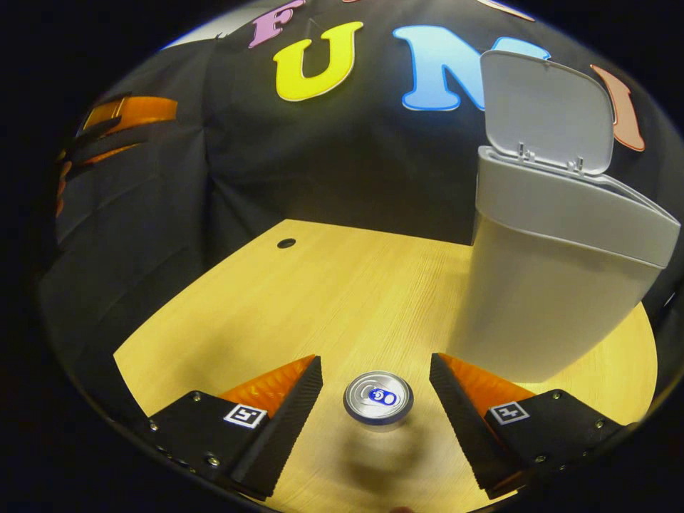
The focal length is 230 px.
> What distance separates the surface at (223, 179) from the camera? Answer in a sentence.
Relative to the camera, the surface at (223, 179) sits at a depth of 27.6 in.
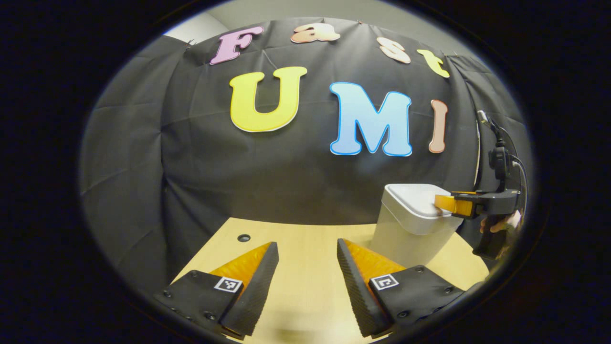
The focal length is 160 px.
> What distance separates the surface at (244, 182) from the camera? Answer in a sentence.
Relative to the camera, the surface at (244, 182) sits at a depth of 25.4 in.
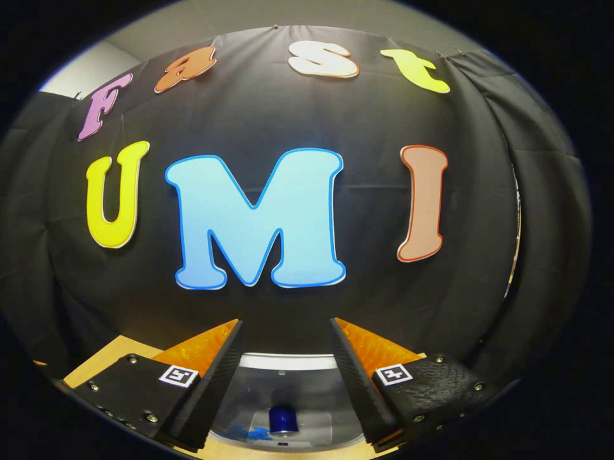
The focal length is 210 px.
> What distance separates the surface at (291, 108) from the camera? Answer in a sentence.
Relative to the camera, the surface at (291, 108) sits at a depth of 14.2 in.
